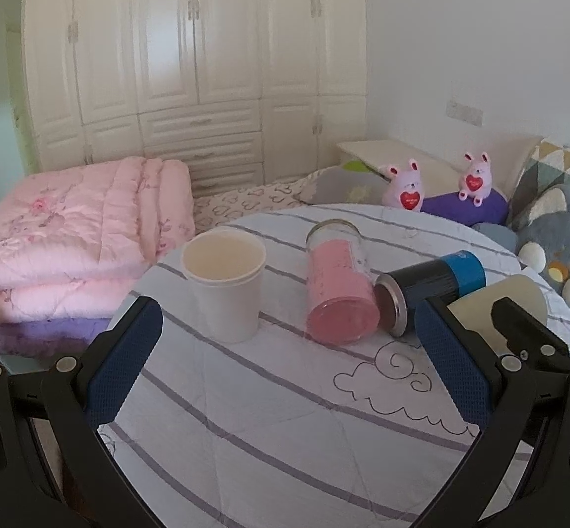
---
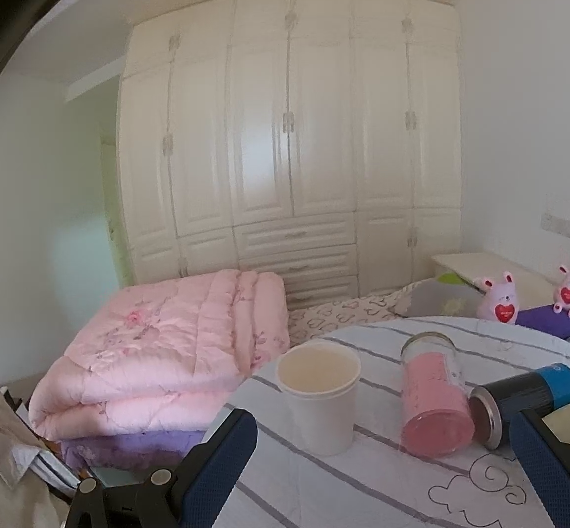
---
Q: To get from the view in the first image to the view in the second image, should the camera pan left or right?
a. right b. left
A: b
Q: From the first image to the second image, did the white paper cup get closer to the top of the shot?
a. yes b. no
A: b
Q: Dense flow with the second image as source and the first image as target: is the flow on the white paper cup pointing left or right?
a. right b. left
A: b
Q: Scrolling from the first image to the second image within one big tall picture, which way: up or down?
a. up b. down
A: a
